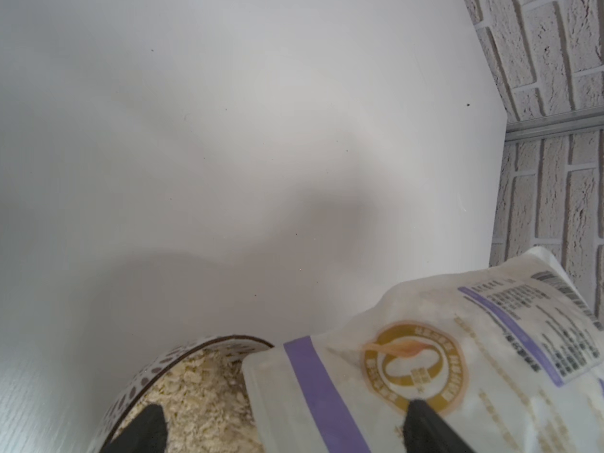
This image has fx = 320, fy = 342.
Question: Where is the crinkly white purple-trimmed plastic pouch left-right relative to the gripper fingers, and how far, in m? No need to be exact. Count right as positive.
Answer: 0.09

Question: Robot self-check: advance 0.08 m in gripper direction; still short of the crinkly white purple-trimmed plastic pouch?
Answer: no

